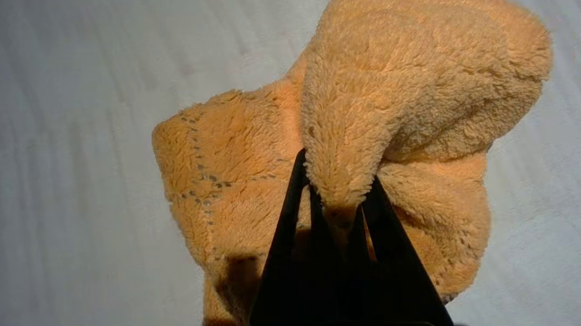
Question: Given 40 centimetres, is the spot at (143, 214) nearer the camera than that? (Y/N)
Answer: Y

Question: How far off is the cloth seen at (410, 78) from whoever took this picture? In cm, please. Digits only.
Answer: 9.5

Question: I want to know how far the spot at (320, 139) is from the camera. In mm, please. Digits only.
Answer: 95

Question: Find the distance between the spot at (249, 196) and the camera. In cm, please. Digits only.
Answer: 13.2

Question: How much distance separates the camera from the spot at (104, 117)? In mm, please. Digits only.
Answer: 188

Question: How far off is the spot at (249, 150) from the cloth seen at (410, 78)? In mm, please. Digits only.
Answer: 65

